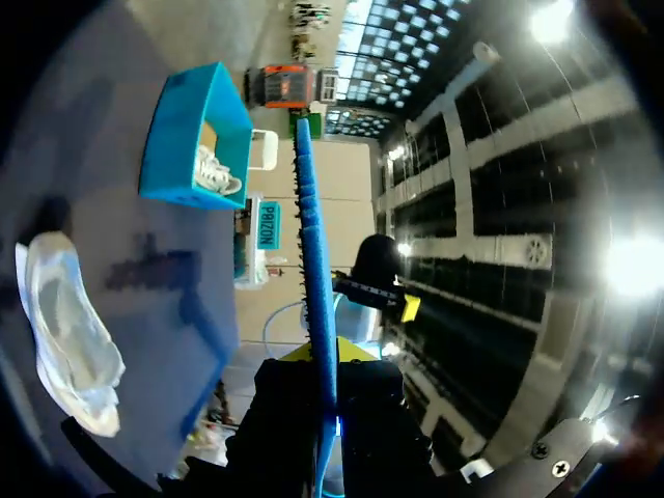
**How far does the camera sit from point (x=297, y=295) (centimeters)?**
223.2 cm

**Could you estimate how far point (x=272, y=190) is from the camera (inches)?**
95.0 in

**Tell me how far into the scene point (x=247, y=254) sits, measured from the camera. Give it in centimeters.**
191.3 cm

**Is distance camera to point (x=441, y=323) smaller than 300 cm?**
no

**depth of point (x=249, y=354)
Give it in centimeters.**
205.8 cm

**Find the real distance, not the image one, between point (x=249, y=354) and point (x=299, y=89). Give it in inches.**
147.7 in

